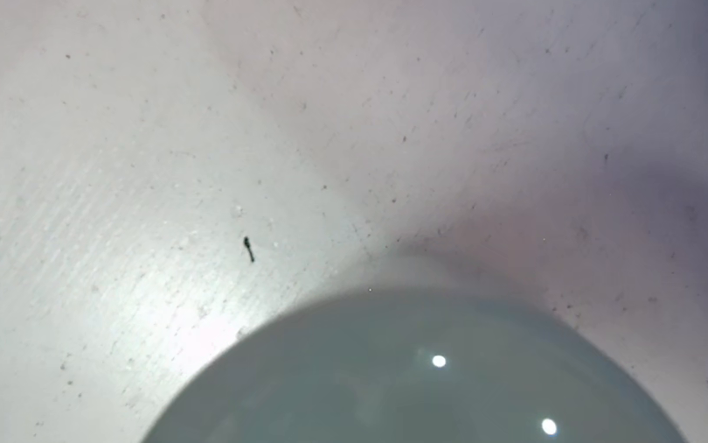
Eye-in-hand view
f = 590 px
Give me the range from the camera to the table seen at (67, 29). 17.4 cm or so.
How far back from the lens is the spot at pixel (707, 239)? Estimated at 15.9 cm.
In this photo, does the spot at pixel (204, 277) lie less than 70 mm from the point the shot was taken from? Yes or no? no
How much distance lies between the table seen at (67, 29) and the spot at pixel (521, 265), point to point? roughly 14.0 cm
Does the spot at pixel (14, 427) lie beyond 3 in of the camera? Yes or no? yes
